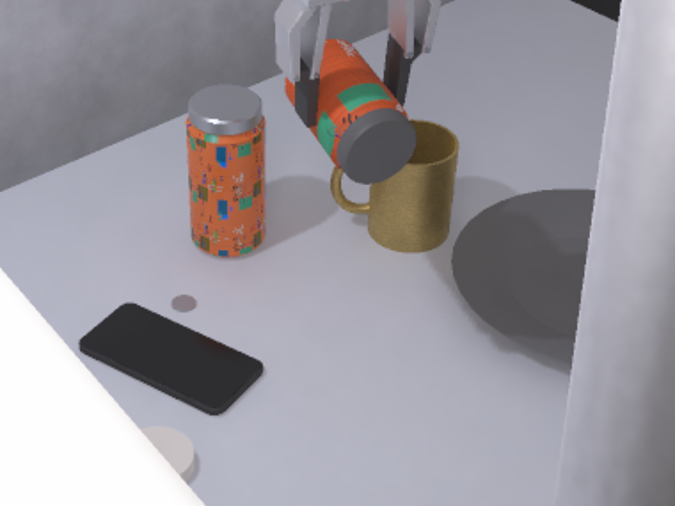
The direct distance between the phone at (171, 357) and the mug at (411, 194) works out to 26.5 cm.
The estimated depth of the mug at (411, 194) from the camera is 116.5 cm.
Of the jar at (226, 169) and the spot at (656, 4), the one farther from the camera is the jar at (226, 169).
